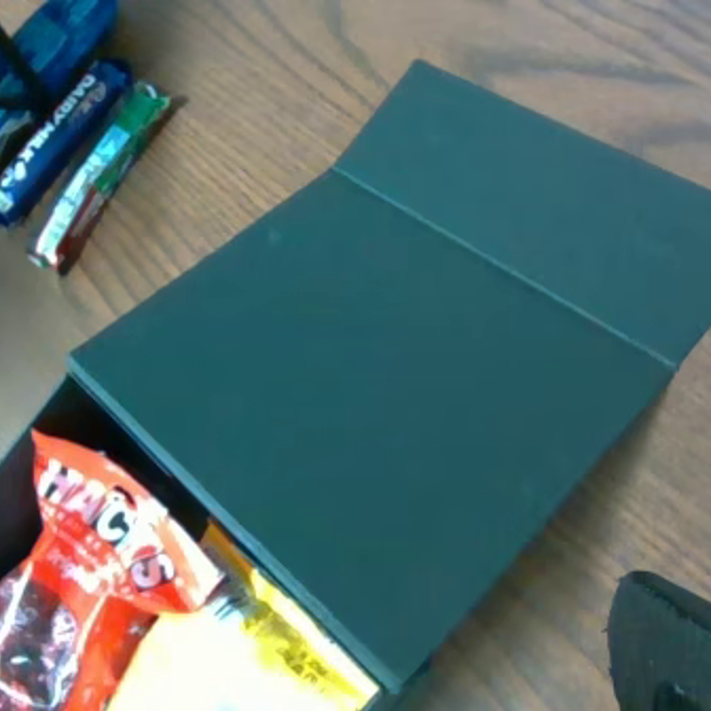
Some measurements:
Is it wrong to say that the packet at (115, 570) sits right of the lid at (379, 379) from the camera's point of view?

Yes

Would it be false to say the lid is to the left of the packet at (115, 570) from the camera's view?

Yes

